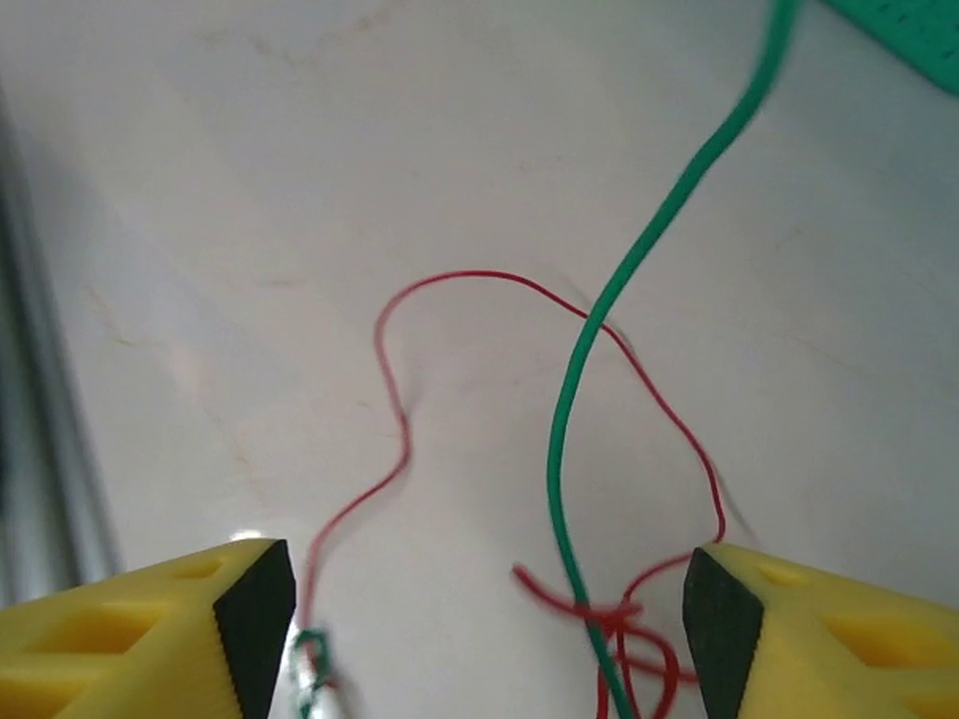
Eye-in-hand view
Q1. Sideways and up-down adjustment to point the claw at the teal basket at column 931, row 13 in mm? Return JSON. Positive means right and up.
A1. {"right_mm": 162, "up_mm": 80}

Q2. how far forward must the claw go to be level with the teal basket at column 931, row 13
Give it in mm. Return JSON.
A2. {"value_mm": 191}

